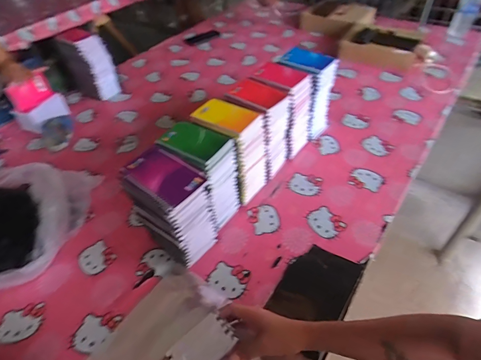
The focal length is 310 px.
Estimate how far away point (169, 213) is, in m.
0.570
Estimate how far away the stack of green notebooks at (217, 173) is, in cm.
68.1
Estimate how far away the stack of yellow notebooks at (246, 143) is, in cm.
73.0
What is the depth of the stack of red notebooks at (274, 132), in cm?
78.1
